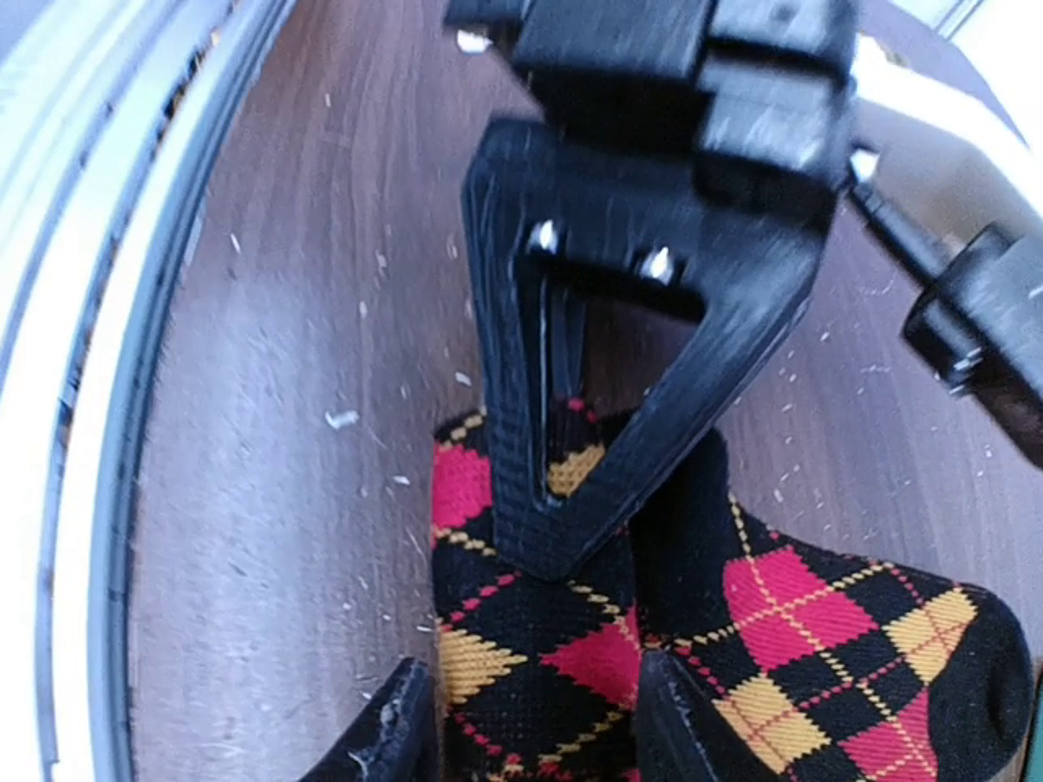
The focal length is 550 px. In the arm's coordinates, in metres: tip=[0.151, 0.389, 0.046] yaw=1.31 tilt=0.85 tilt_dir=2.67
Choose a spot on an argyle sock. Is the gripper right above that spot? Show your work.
Argyle sock: at (841, 667)
Spot straight below the gripper: (537, 684)
Error right in the image ≈ 0.091 m
Error up in the image ≈ -0.010 m (as if seen from straight overhead; perspective puts the point's pixel above the landing spot)
Image right, in the arm's axes = (cos(yaw), sin(yaw)) = (cos(1.31), sin(1.31)) = (0.258, 0.966)
Image up, in the arm's axes = (-sin(yaw), cos(yaw)) = (-0.966, 0.258)
Move = error right × image right + error up × image up = 0.091 × (0.258, 0.966) + (-0.010) × (-0.966, 0.258) = (0.033, 0.085) m
New position = tip + move = (0.151, 0.389) + (0.033, 0.085) = (0.184, 0.474) m
Distance to move = √(0.033² + 0.085²) = 0.091 m
Lined up (within 0.02 m)? 0.091 ≥ 0.02, so no
